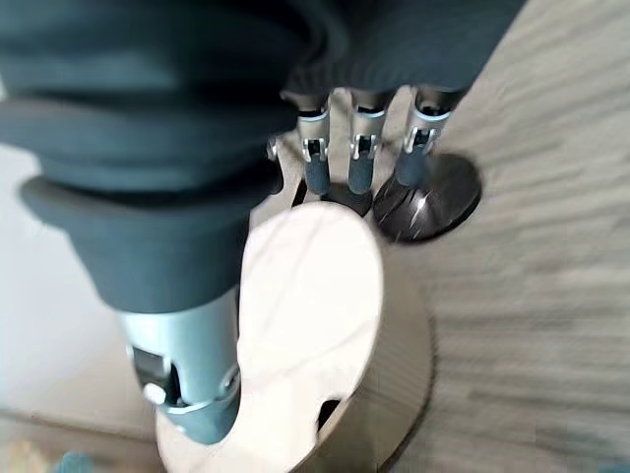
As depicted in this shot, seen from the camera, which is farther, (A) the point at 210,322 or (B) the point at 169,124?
(A) the point at 210,322

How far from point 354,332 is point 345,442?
0.131 m

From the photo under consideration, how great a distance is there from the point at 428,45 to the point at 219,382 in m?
0.093

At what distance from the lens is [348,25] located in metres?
0.059

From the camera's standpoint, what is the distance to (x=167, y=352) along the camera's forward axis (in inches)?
2.59

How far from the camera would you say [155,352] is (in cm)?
6.5

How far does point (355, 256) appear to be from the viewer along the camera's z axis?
51.0 centimetres

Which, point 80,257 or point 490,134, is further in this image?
point 490,134

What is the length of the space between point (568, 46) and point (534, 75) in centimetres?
12.5

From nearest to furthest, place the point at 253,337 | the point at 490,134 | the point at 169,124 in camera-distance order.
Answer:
the point at 169,124 → the point at 253,337 → the point at 490,134

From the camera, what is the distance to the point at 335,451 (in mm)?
354

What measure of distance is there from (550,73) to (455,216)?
53.7 centimetres

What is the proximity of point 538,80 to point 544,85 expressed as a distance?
3.1 centimetres

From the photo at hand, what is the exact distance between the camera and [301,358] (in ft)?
1.493

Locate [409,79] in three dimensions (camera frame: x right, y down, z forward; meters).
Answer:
(0.026, -0.042, 0.075)

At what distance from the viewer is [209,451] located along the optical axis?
0.455 m

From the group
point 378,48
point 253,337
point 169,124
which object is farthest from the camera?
point 253,337

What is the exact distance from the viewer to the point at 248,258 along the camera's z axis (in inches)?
27.61

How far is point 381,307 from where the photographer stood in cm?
42.5

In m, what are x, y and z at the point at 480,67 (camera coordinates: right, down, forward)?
(0.045, -0.045, 0.077)

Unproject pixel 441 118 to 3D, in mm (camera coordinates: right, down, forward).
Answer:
(62, -58, 137)

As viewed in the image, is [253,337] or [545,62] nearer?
[253,337]

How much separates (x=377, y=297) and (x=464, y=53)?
393mm
